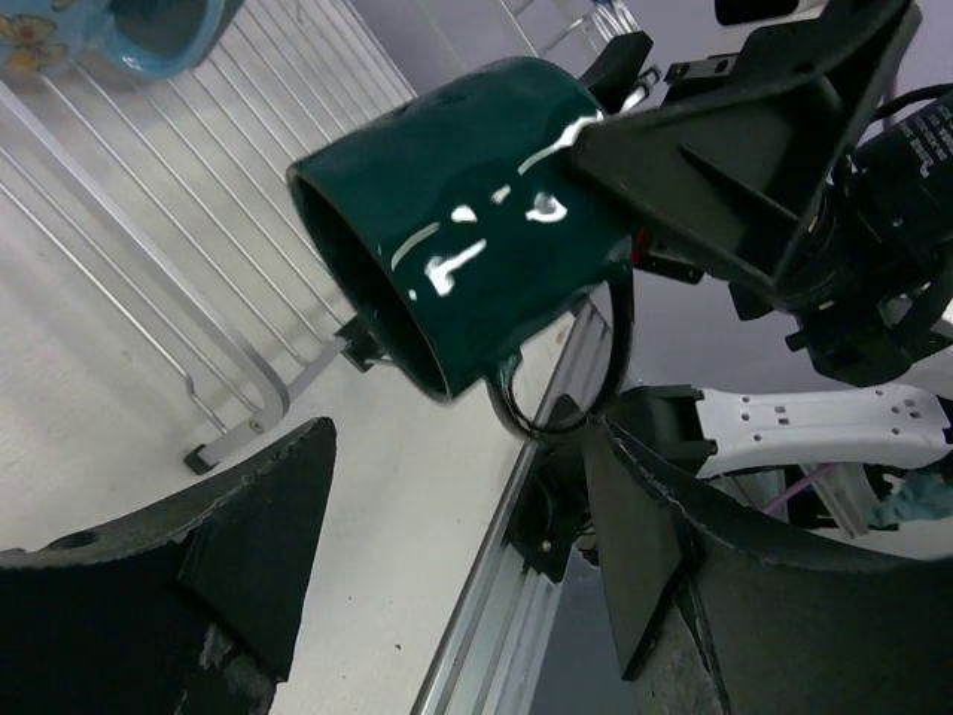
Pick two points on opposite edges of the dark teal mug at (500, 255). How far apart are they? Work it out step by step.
Physical size ≈ 8.6 cm
Edges: (369, 325), (603, 201)
Size in pixels = √((603 − 369)² + (325 − 201)²) = 265 px
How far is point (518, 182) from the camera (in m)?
0.157
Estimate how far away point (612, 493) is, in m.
0.119
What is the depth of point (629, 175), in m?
0.166
